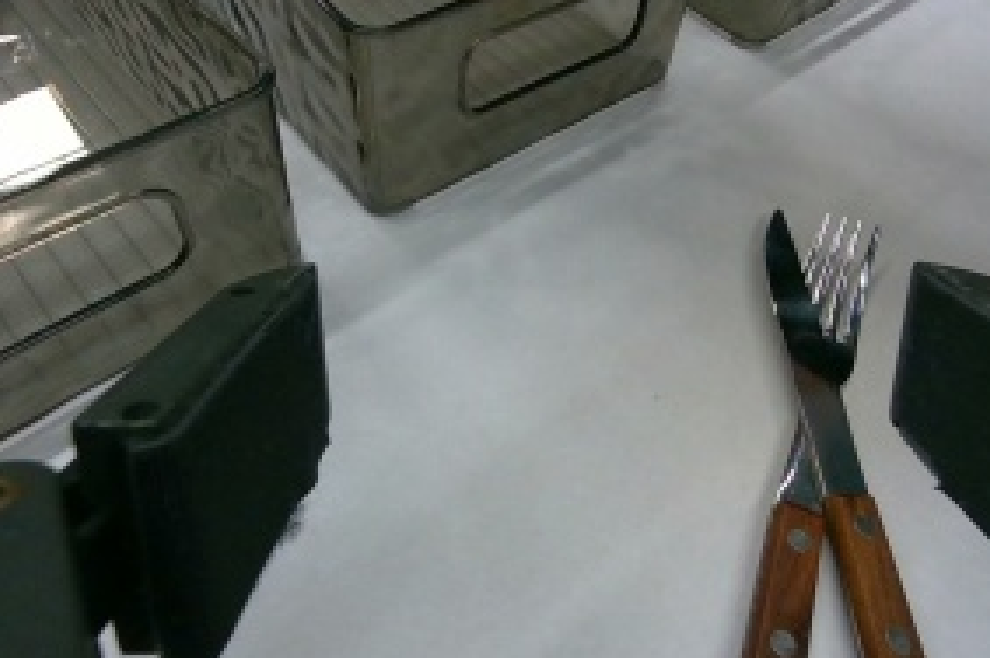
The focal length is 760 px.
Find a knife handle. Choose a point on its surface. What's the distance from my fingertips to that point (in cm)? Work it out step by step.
Where the fingertips would meet: pixel (621, 295), depth ≈ 11.2 cm
Knife handle: pixel (785, 621), depth ≈ 18.1 cm
Forward = object depth - fingertip depth = 18.1 - 11.2 = 6.9 cm
Right of the fingertips ≈ 4.6 cm
Down from the fingertips ≈ 8.3 cm
Distance = sqrt(forward^2 + right^2 + down^2) = sqrt(6.9^2 + 4.6^2 + 8.3^2) = 11.7 cm
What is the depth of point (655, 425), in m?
0.222
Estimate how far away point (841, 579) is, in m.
0.194
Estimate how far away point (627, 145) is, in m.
0.302
